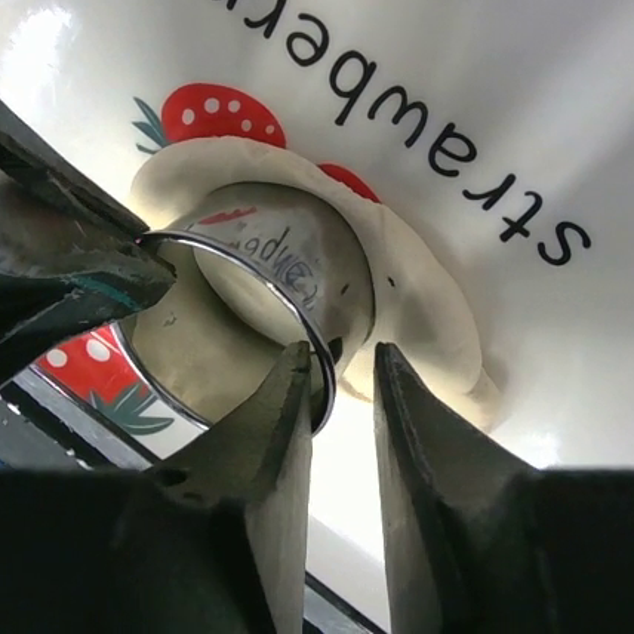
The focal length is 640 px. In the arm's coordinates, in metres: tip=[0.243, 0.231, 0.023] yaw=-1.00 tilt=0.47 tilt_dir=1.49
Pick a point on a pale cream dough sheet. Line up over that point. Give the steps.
Pale cream dough sheet: pixel (422, 322)
Spot straight below the gripper: (348, 353)
Offset right in the picture ≈ 0.015 m
Offset up in the picture ≈ 0.008 m
Picture right, in the arm's axes = (cos(yaw), sin(yaw)) = (cos(-1.00), sin(-1.00)) = (0.540, -0.841)
Picture up, in the arm's axes = (-sin(yaw), cos(yaw)) = (0.841, 0.540)
Move = offset right · picture right + offset up · picture up = 0.015 · (0.540, -0.841) + 0.008 · (0.841, 0.540) = (0.015, -0.008) m
Goal = tip + move = (0.243, 0.231) + (0.015, -0.008) = (0.258, 0.223) m
Distance to move = √(0.015² + (-0.008)²) = 0.017 m
Lined up already (within 0.02 m)? 0.017 < 0.02, so yes
